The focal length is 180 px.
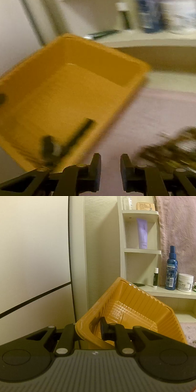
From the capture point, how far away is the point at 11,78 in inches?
12.51

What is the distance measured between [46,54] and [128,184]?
13.46 inches

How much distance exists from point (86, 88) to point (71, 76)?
0.179 ft

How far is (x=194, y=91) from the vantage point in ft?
0.967

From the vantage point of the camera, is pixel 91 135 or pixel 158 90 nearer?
pixel 91 135

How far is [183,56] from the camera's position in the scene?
1.195 feet

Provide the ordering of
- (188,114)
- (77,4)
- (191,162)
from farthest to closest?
(77,4), (188,114), (191,162)

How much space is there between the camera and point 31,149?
11.09 inches

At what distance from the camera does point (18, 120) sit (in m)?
0.330

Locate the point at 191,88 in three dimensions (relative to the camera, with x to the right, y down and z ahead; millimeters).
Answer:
(175, -21, 304)

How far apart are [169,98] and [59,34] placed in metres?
0.416

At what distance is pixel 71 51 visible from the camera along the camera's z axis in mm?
404

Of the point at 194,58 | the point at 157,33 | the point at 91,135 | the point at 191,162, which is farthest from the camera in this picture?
the point at 194,58

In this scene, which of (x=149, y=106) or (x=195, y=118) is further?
(x=149, y=106)

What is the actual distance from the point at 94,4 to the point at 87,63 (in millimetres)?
168

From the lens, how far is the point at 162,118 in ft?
0.875

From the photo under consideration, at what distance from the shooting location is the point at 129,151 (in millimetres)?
239

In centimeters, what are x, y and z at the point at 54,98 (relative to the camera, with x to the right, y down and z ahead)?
(-8.9, 0.1, 36.4)

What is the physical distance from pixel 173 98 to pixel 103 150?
0.151 meters

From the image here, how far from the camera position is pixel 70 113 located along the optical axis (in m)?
0.333

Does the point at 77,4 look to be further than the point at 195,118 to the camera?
Yes

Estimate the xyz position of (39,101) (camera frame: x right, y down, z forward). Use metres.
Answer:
(-0.121, 0.007, 0.359)

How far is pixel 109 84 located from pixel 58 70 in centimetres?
12.3
